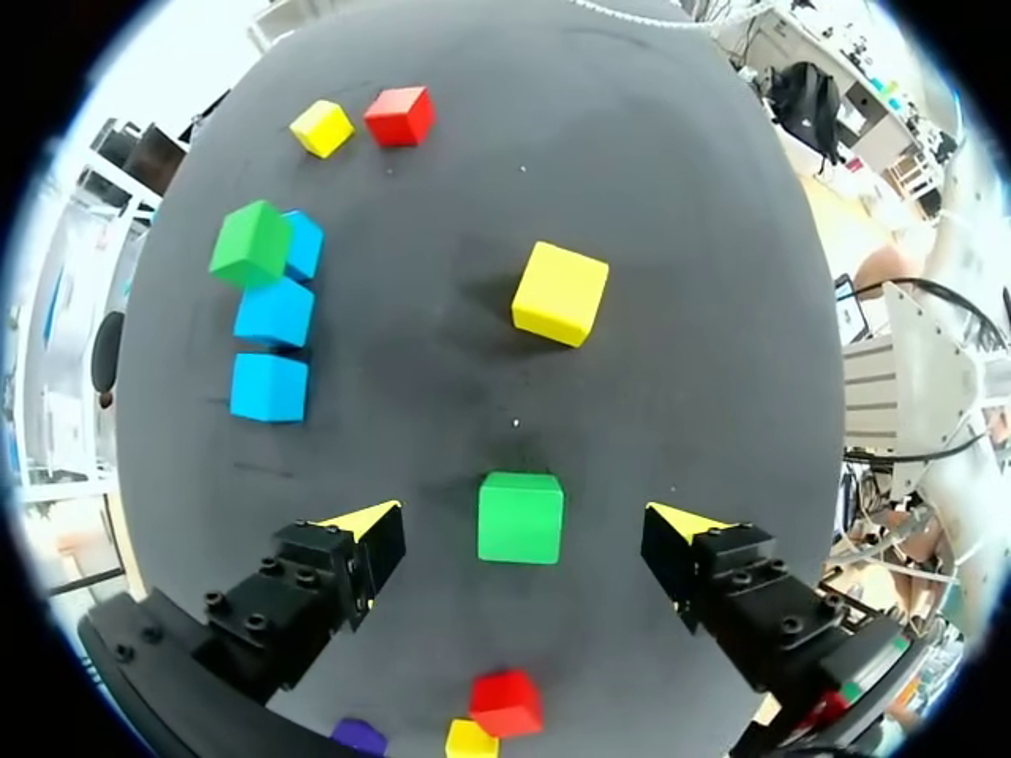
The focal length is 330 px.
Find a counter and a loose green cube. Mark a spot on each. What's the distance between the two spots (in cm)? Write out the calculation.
Counter: at (695, 270), depth ~ 15.1 cm
Loose green cube: at (520, 520), depth ~ 11.3 cm
Offset in the image plane ~ 14.4 cm
Depth offset = 15.1 - 11.3 = 3.8 cm
Total distance = sqrt(offset in the image plane**2 + depth offset**2) = sqrt(14.4**2 + 3.8**2) = 14.9 cm
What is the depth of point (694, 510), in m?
0.14
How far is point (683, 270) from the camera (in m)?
0.15
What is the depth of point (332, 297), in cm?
15.1
